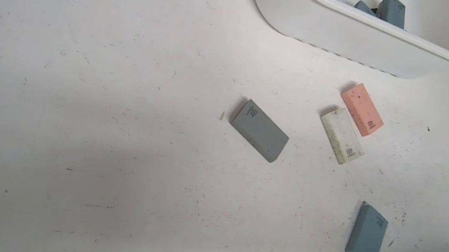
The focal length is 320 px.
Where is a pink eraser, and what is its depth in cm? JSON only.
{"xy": [357, 99], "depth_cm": 30.3}
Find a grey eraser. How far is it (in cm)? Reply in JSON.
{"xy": [253, 124], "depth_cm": 24.7}
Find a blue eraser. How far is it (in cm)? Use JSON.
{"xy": [366, 238], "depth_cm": 26.5}
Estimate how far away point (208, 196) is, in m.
0.228
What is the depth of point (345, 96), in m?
0.305
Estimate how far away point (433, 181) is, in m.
0.333
